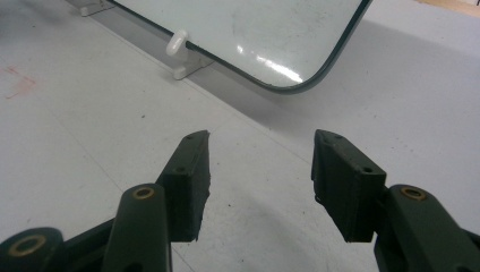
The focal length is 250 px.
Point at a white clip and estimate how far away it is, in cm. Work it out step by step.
Pixel: (194, 59)
Edge pixels: (168, 42), (195, 71)
Span in the image = sqrt((195 - 168)^2 + (71 - 42)^2) = 40 px
Real span: about 3.3 cm
Depth = focal length * real span / span in the image = 250 * 3.3 / 40 = 20.6 cm
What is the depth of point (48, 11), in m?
0.285
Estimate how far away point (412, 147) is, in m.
0.171
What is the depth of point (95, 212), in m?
0.142
